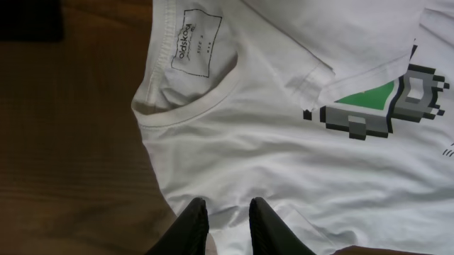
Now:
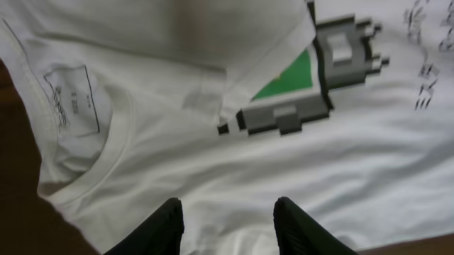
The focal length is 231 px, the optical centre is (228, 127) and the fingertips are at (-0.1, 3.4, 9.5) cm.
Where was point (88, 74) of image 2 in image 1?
[220, 25]
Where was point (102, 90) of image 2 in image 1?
[229, 43]
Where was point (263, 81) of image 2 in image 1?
[352, 91]
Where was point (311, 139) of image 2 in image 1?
[364, 148]
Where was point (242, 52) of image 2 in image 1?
[351, 62]
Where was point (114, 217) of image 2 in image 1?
[185, 154]
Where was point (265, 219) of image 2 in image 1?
[304, 198]
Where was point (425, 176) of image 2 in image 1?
[427, 207]
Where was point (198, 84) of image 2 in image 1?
[308, 72]
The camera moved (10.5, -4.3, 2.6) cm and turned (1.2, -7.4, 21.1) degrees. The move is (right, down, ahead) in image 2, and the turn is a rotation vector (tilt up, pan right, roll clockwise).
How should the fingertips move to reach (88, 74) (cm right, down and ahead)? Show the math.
Same point in image 1: (220, 25)
Lens distortion: small
With the camera's turn undone = (220, 25) rotated by (-1.2, 7.4, -21.1) degrees = (214, 35)
Disparity in x = 214 - 88 = 126 px
Pixels from centre = 214 - 228 = -14 px
Depth = (focal length · move right - pixels from centre · move ahead) / disparity = (231 · 10.5 - (-14) · 2.6) / 126 = (2425.5 - (-36.4)) / 126 = 2461.9 / 126 = 19.5 cm
Right of the camera = (x - centre x) · depth / focal length = (88 - 228) · 19.5 / 231 = -11.8 cm
Down from the camera = (y - centre y) · depth / focal length = (74 - 127) · 19.5 / 231 = -4.5 cm
Offset = (right, down, depth) - fingertips = (-11.8, -4.5, 19.5) - (-0.1, 3.4, 9.5) = (-11.7, -7.9, 10.0) cm
Between the fingers? no
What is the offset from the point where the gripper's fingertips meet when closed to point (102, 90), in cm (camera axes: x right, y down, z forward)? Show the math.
Same point in image 1: (229, 43)
Lens distortion: small
With the camera's turn undone = (229, 43) rotated by (-1.2, 7.4, -21.1) degrees = (229, 48)
Disparity in x = 229 - 102 = 127 px
Pixels from centre = 229 - 228 = 1 px
Depth = (focal length · move right - pixels from centre · move ahead) / disparity = (231 · 10.5 - 1 · 2.6) / 127 = (2425.5 - 2.6) / 127 = 2422.9 / 127 = 19.1 cm
Right of the camera = (x - centre x) · depth / focal length = (102 - 228) · 19.1 / 231 = -10.4 cm
Down from the camera = (y - centre y) · depth / focal length = (90 - 127) · 19.1 / 231 = -3.1 cm
Offset = (right, down, depth) - fingertips = (-10.4, -3.1, 19.1) - (-0.1, 3.4, 9.5) = (-10.3, -6.5, 9.6) cm
Between the fingers? no
